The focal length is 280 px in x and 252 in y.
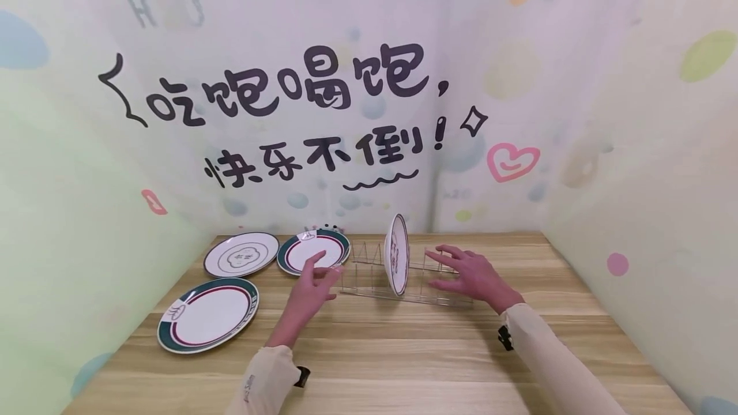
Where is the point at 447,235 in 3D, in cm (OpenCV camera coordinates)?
(24.2, 9.8, 86.0)

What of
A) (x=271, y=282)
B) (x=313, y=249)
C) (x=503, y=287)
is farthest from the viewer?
(x=313, y=249)

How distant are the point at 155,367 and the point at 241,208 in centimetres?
43.5

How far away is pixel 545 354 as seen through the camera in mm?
394

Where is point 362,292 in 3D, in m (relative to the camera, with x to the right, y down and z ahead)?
(-0.018, 0.219, 0.641)

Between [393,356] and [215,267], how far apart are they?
524 mm

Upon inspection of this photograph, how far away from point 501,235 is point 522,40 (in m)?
0.55

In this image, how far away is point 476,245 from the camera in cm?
77.5

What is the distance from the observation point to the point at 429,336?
0.55 metres

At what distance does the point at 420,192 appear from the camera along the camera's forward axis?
0.75m

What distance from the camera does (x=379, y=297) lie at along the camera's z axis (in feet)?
2.09

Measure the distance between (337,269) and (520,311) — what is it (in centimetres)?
32.0

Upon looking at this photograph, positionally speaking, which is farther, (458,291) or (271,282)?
(271,282)

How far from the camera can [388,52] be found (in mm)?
535

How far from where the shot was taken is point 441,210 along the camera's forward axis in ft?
2.66

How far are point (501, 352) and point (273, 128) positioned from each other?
2.297ft

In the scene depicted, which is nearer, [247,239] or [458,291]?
[458,291]

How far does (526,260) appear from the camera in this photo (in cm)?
70.9

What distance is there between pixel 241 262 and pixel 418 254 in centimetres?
48.6

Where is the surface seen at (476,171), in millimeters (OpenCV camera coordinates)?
(281, -105, 730)

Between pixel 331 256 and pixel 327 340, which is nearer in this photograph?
pixel 327 340

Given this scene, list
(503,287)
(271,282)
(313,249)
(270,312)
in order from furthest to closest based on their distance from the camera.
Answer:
(313,249) → (271,282) → (270,312) → (503,287)

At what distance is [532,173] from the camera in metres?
0.72
